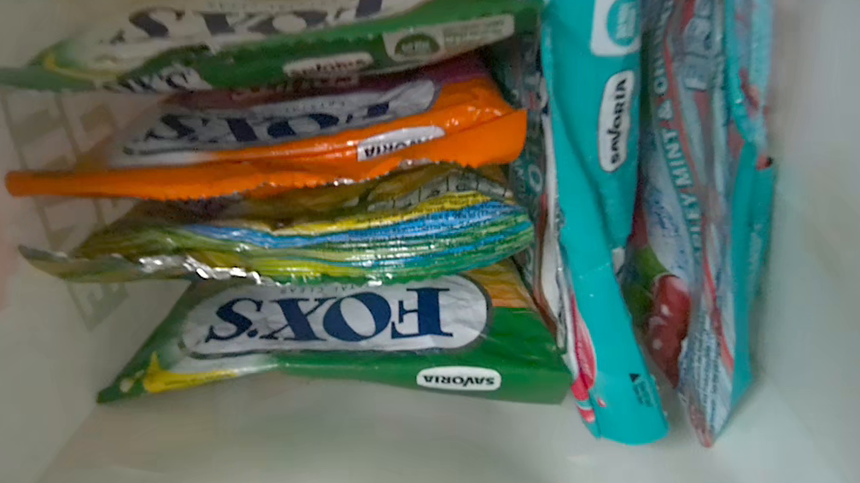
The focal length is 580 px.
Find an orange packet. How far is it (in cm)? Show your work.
Pixel: (218, 142)
Opposite edges: (82, 159), (511, 106)
Size in the image = sqrt((511 - 82)^2 + (159 - 106)^2) = 432 px
Physical size ≈ 12.4 cm
Distance = focal length * physical size / size in the image = 580 * 12.4 / 432 = 16.6 cm
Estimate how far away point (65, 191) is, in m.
0.157
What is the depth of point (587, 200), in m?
0.141
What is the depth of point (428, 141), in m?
0.148
